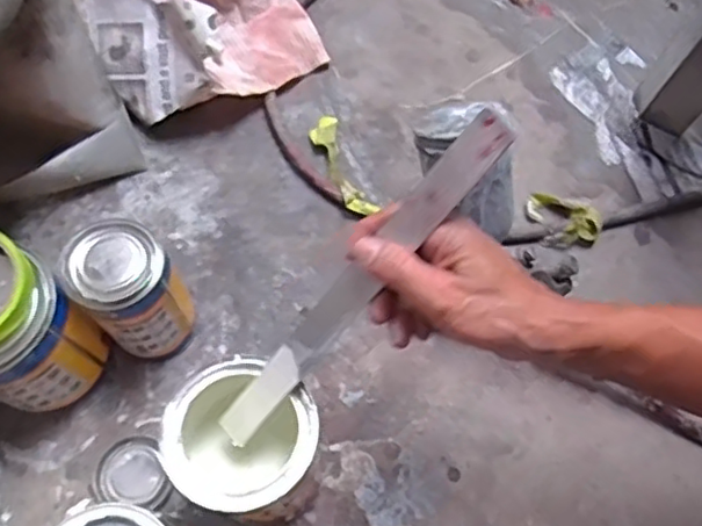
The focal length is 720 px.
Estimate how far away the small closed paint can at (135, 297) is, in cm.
59.5
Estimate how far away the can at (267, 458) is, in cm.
55.3
